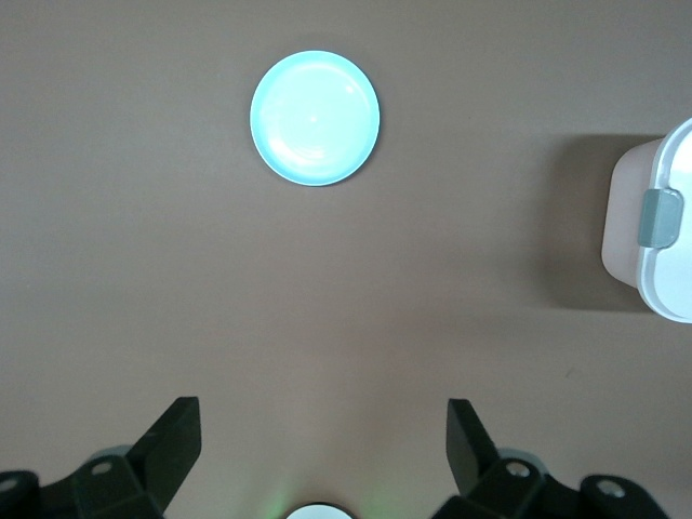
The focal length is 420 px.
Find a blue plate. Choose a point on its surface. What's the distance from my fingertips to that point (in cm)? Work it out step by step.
Where the fingertips would meet: at (323, 422), depth ≈ 16.4 cm
Blue plate: at (316, 108), depth ≈ 60.6 cm
Ahead = object depth − fingertip depth = 60.6 − 16.4 = 44.2 cm
Right of the fingertips ≈ -3.8 cm
Down from the fingertips ≈ -28.8 cm
Distance = √(ahead² + right² + down²) = √(44.2² + (-3.8)² + (-28.8)²) = 52.9 cm
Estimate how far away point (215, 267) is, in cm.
65.9
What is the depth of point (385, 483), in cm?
70.4
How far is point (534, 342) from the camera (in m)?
0.651
